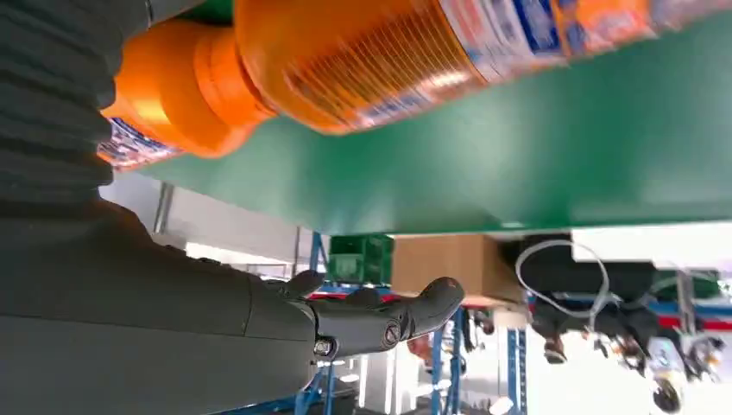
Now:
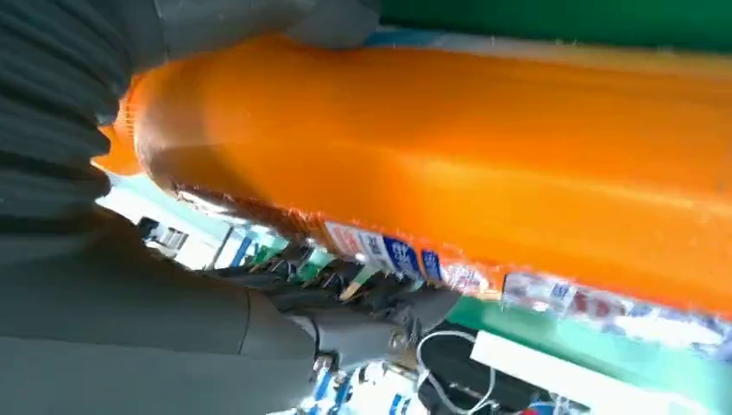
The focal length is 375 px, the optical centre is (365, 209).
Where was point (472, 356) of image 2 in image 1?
[575, 257]
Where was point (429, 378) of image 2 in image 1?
[541, 297]
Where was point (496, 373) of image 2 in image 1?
[604, 266]
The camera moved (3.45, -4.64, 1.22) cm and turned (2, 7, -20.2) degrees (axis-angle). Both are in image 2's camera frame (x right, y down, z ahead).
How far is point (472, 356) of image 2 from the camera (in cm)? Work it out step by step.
Match in image 1: (575, 257)
Lens distortion: small
Without the rotation = (575, 257) rotated by (-2, -7, 20.2) degrees = (491, 326)
Shift in y = 326 - 356 = -30 px
Pixels from centre = 326 - 209 = 117 px
Depth = (focal length × move down - pixels from centre × move ahead) / shift = (375 × (-4.64) - 117 × 1.22) / (-30) = (-1740 - 142.74) / (-30) = -1882.74 / (-30) = 62.8 cm
